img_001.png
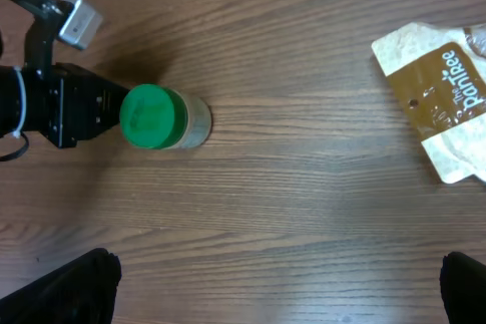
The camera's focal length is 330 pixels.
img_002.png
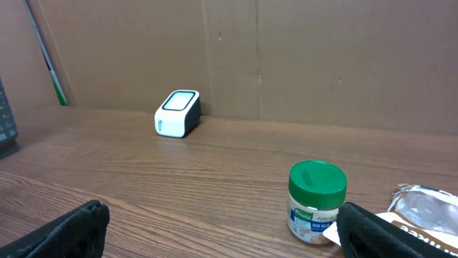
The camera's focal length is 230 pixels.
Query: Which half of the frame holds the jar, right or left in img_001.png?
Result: left
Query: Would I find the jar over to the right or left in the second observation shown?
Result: right
